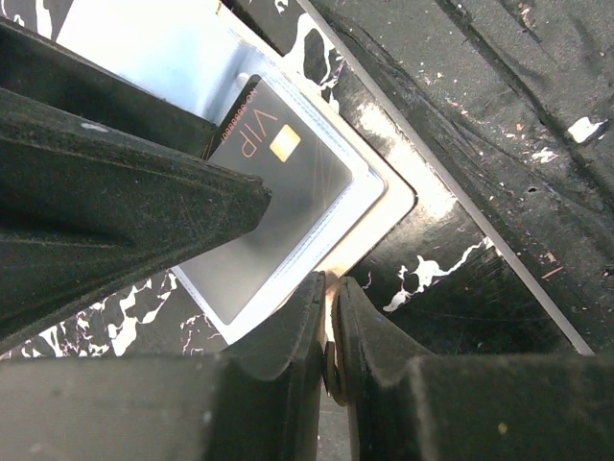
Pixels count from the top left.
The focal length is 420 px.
What's the camera's distance to the spot at (361, 230) (inches)? Tell me briefly.
=> Around 5.6 inches.
Say the depth of the spot at (67, 55). [inches] Tell me briefly.
=> Estimated at 5.5 inches.
How far is the spot at (97, 146) located from the spot at (588, 76) (inches)? Tell me briefly.
=> Around 4.9 inches.
Say whether the spot at (97, 146) sits closer to the lens than the spot at (582, 131) does.
=> Yep.
Which one's nearer, the spot at (588, 76) or the spot at (267, 243)? Answer in a sentence.
=> The nearer one is the spot at (588, 76).
Can you measure the spot at (267, 243) to the spot at (582, 131) (inches)? Tell me briefly.
=> ~4.3 inches
If I drew a straight line from the spot at (186, 184) to the spot at (361, 230), how long would it be (inches)? Tell me briefly.
=> Close to 2.6 inches.
Depth of the spot at (186, 184) from the viewer (inches)? Answer in a sentence.
=> That's 3.9 inches.
